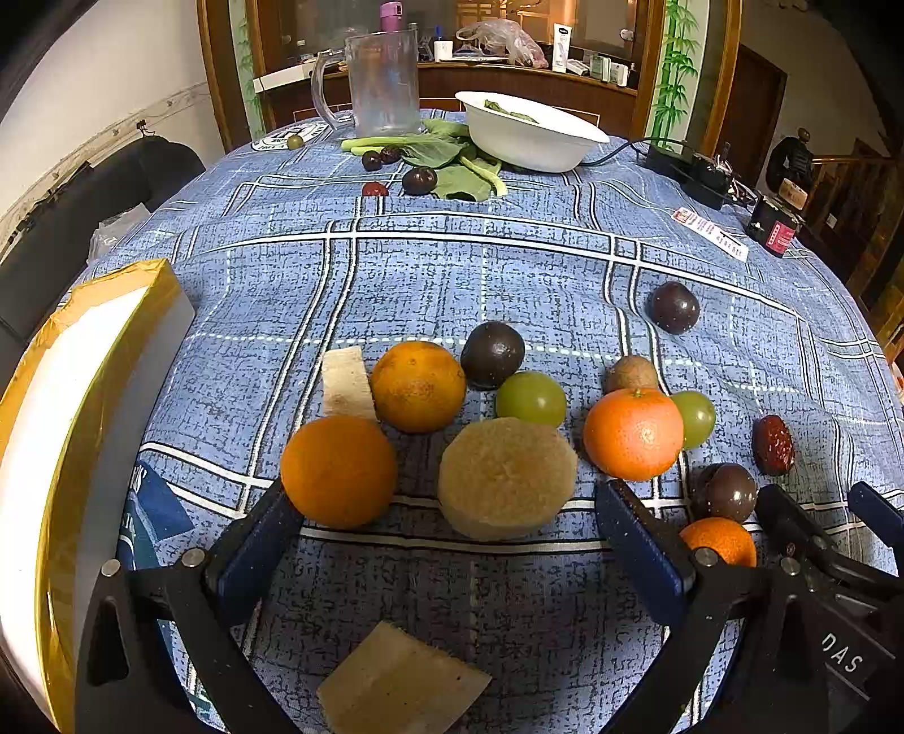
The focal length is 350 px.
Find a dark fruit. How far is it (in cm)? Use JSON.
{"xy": [494, 348], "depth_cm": 12.2}
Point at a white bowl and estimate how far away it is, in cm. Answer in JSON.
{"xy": [553, 146], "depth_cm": 23.4}
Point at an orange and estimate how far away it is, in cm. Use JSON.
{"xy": [337, 467], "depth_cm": 8.6}
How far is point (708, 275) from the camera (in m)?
0.16
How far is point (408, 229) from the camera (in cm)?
17.4
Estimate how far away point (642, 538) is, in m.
0.07
